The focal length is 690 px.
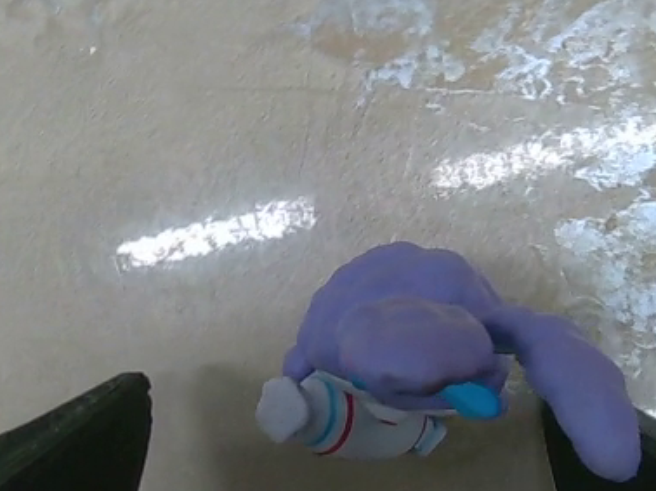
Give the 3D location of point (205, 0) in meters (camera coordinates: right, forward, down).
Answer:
(-0.029, 0.167, -0.057)

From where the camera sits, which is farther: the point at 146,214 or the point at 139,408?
the point at 146,214

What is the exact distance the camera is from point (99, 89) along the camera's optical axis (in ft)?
0.56

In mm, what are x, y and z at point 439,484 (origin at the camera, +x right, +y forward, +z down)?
(26, 152, 55)

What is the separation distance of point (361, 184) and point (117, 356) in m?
0.07

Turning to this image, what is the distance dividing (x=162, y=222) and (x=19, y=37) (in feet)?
0.20

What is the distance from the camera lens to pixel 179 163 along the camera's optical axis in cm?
16.7

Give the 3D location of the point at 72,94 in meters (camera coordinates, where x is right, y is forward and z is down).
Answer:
(-0.063, 0.173, -0.037)

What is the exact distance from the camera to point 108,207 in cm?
17.0

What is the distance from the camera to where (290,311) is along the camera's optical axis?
0.16 meters

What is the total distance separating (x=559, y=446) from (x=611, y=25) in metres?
0.09

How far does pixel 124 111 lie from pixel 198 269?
43 millimetres

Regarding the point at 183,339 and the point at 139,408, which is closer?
the point at 139,408

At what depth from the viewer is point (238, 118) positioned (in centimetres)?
16.4

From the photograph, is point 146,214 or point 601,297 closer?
point 601,297

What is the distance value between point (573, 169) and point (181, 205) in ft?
0.30

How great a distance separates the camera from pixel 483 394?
9.6 cm

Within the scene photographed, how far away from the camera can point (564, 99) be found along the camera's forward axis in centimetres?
15.0

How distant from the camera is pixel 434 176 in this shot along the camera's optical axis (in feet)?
0.51

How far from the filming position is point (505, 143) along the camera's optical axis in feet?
0.50

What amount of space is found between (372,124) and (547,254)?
4.9cm
